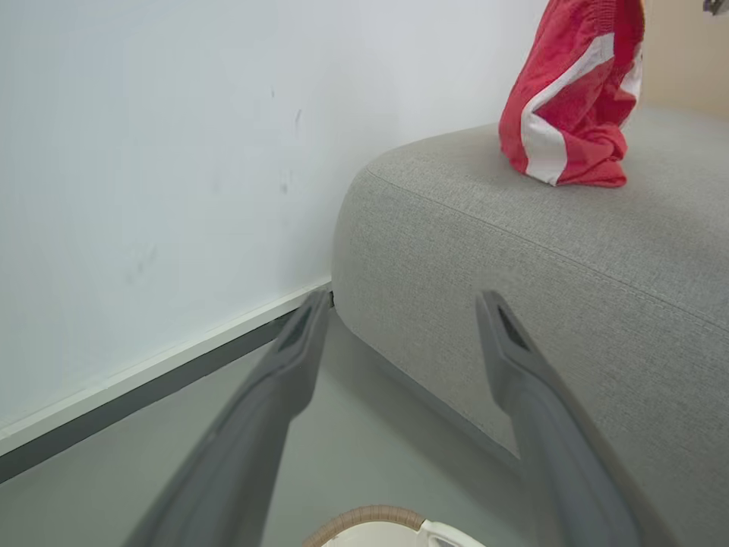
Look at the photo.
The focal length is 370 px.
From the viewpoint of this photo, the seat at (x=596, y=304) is 27.0 centimetres away.
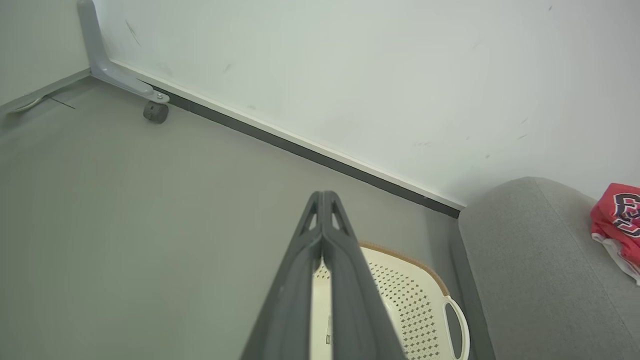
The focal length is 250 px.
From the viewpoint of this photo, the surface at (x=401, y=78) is 57.9 centimetres away.
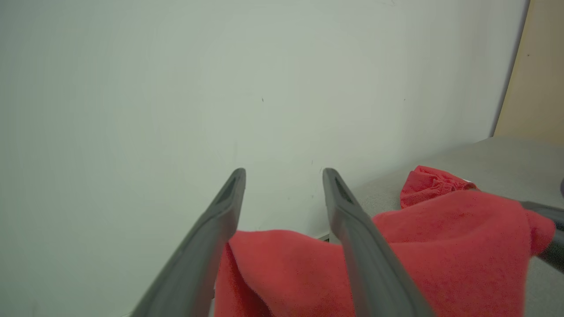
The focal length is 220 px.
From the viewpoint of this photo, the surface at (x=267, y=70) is 52.6 centimetres away.
